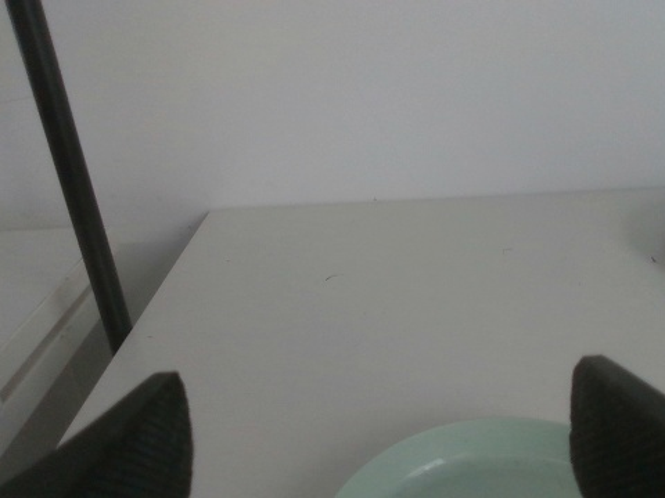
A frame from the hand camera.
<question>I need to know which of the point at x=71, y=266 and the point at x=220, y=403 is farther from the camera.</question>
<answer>The point at x=71, y=266 is more distant.</answer>
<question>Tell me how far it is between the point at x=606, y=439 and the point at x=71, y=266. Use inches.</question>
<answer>That's roughly 21.7 inches.</answer>
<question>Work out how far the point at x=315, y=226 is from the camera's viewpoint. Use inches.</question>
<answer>Its depth is about 24.1 inches.</answer>
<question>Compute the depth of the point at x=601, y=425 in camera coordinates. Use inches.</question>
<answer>Somewhere near 4.0 inches.</answer>
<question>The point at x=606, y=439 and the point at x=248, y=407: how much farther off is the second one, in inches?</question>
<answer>Approximately 10.9 inches.</answer>
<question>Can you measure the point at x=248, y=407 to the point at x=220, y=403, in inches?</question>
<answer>About 0.7 inches, straight-line.</answer>
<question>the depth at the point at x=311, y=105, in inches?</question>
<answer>About 23.8 inches from the camera.</answer>
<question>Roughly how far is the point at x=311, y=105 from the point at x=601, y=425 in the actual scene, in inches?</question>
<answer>It's about 21.0 inches.</answer>
